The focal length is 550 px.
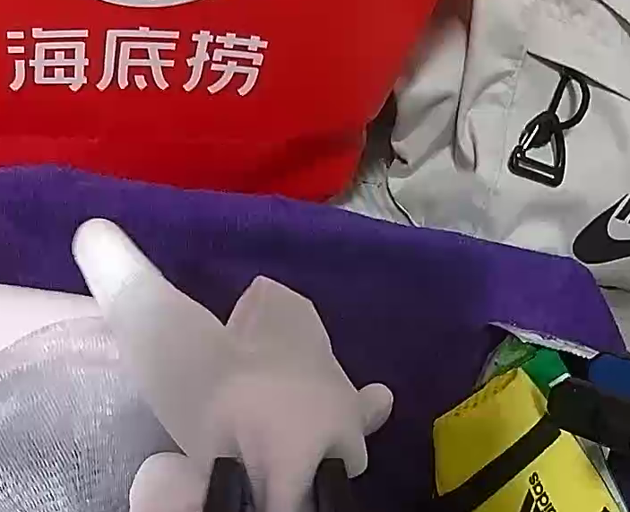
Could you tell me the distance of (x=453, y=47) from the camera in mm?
271

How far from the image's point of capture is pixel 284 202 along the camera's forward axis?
243mm

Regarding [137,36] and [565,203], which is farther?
[565,203]

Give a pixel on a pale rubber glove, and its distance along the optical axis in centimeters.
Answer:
(249, 377), 13.4 centimeters

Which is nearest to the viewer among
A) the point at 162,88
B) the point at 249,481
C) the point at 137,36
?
the point at 249,481

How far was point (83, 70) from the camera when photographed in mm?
184

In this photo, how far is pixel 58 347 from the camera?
0.13 m

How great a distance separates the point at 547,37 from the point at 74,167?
23.6 centimetres

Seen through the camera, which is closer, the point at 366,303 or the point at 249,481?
the point at 249,481

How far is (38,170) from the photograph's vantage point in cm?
20.6

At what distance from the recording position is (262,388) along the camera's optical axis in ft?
0.43

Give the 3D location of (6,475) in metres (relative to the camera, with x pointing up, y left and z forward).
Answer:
(-0.057, 0.083, 0.122)

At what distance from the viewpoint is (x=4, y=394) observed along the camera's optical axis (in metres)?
0.13

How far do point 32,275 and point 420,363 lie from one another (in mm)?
175

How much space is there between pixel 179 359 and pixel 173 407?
1.3 cm

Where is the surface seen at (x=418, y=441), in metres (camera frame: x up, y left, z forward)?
(-0.077, -0.045, 0.221)

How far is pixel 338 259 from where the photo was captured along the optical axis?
25.4 cm

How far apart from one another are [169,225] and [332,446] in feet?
0.44
